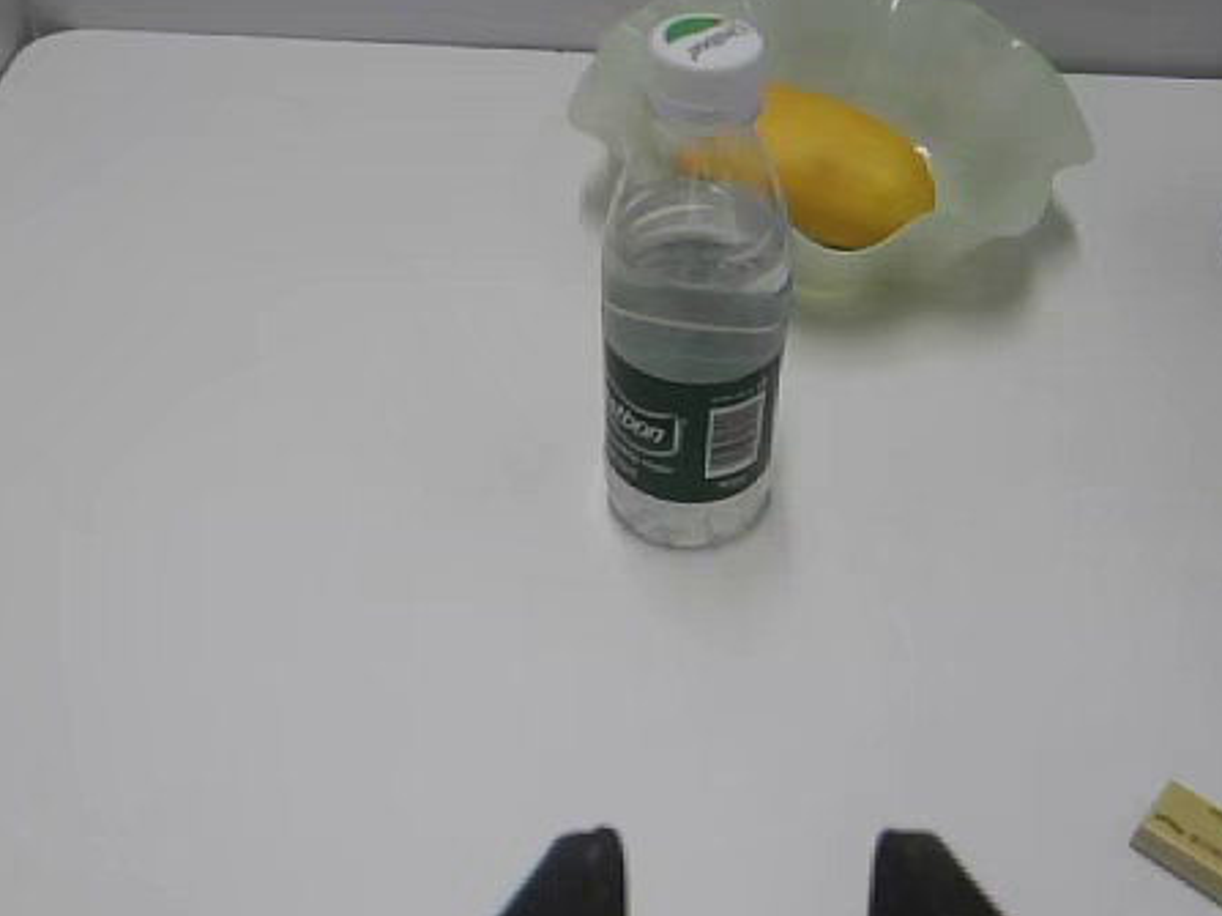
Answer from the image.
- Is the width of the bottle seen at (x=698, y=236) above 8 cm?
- No
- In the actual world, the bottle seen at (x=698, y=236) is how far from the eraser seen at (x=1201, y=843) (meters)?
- Best guess: 0.227 m.
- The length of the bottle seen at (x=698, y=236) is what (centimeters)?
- It's about 17.0 cm long.
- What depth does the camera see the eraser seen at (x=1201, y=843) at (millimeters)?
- Roughly 391 mm.
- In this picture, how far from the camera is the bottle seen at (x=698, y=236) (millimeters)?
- Roughly 383 mm from the viewpoint.
